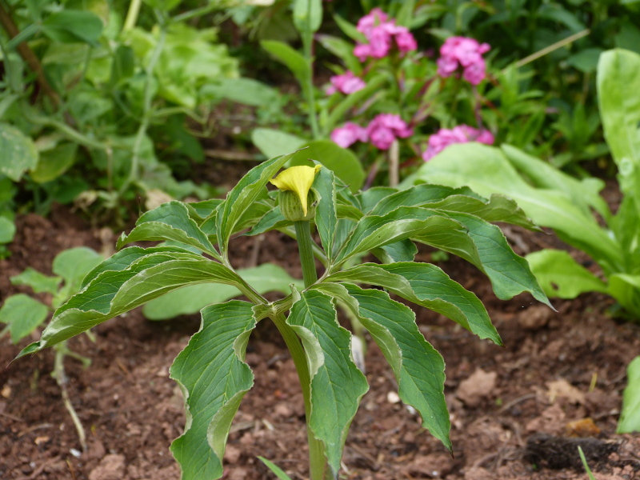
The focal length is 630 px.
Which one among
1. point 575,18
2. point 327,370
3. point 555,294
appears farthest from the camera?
point 575,18

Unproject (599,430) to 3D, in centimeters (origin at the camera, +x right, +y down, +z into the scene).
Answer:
(72, 49, 162)

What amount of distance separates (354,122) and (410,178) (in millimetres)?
646

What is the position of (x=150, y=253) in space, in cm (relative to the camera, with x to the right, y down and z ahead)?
(-29, 2, 108)

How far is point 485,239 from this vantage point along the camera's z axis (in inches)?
44.1

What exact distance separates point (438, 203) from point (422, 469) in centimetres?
78

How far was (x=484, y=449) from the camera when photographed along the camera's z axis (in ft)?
5.42

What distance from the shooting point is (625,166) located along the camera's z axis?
6.65 feet

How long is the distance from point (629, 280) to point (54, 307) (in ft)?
5.24

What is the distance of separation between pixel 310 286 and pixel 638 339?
4.52ft

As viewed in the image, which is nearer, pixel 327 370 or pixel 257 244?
pixel 327 370

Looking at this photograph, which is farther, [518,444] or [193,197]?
[193,197]

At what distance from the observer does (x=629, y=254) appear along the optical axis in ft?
6.73

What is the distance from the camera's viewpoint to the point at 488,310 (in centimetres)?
219

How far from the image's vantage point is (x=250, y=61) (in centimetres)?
400

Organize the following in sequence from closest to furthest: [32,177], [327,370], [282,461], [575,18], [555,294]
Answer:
[327,370] → [282,461] → [555,294] → [32,177] → [575,18]

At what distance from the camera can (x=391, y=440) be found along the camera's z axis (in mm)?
1725

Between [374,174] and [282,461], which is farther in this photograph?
[374,174]

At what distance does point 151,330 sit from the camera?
207cm

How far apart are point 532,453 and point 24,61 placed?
7.00ft

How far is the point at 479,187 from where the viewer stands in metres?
2.07

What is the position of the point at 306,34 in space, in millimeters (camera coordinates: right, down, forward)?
(-52, -805, 2480)

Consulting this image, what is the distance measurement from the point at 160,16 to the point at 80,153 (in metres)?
0.66
